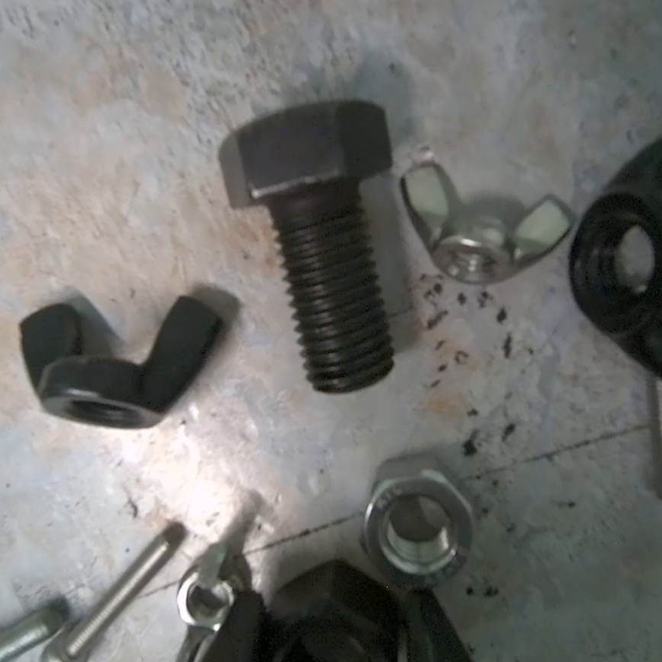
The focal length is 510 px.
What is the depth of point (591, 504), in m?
0.090
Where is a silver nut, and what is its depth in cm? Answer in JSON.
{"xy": [419, 512], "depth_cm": 9.3}
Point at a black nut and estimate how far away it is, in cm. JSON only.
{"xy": [334, 616], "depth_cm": 8.4}
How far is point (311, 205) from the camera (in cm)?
7.5
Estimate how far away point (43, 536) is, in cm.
10.4
